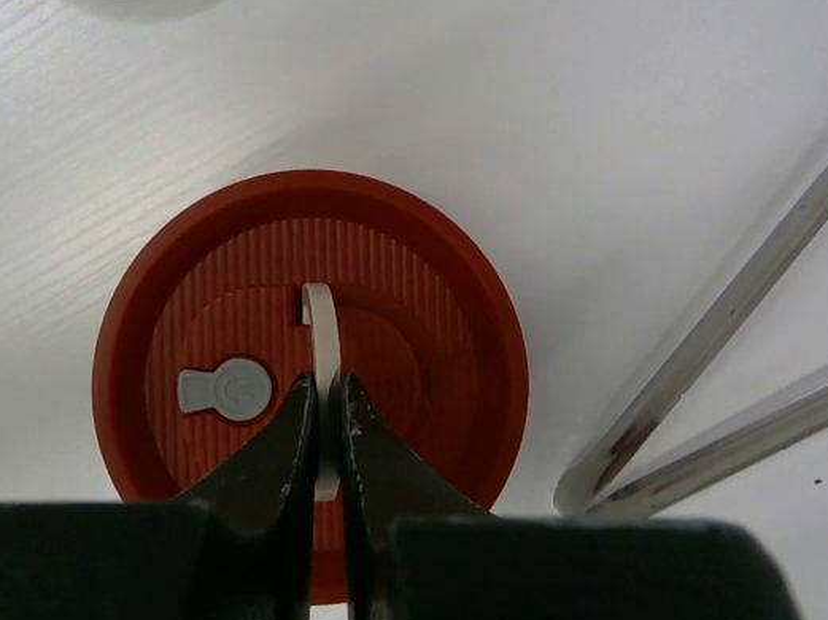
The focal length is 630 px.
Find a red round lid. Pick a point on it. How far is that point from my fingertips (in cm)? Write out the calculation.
Where the fingertips would meet: at (327, 388), depth ~ 14.9 cm
Red round lid: at (207, 298), depth ~ 16.6 cm
Ahead = object depth - fingertip depth = 16.6 - 14.9 = 1.7 cm
Right of the fingertips ~ -3.2 cm
Down from the fingertips ~ -2.2 cm
Total distance = sqrt(ahead**2 + right**2 + down**2) = sqrt(1.7**2 + (-3.2)**2 + (-2.2)**2) = 4.2 cm
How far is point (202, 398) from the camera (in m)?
0.163
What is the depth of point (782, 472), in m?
0.236
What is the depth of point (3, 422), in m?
0.230
